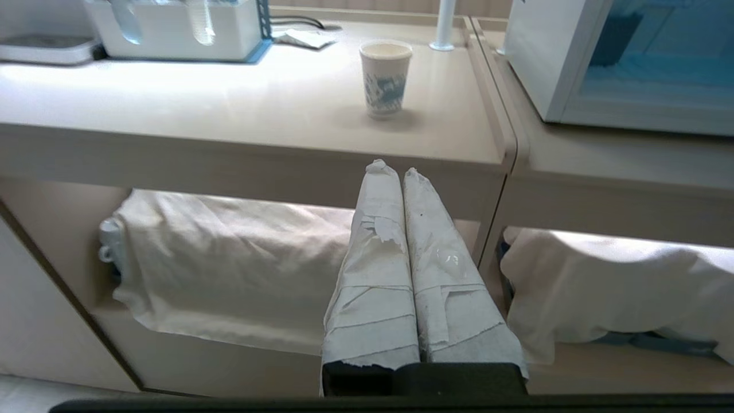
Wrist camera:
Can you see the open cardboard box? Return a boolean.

false

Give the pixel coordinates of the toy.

The camera can't see the toy from here.

